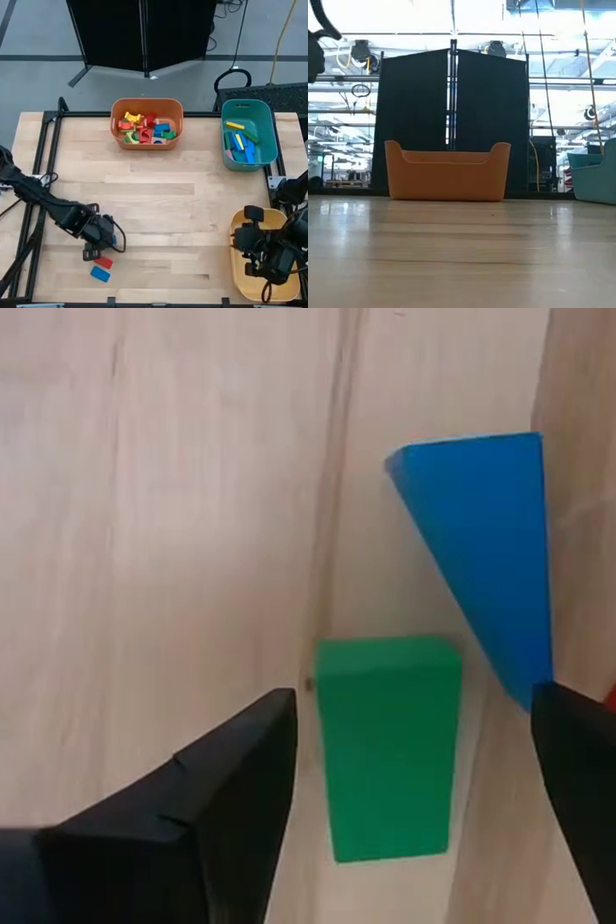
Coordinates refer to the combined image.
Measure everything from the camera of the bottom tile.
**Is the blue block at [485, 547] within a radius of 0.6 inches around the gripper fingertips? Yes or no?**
no

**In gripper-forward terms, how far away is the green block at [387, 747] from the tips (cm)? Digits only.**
1.1

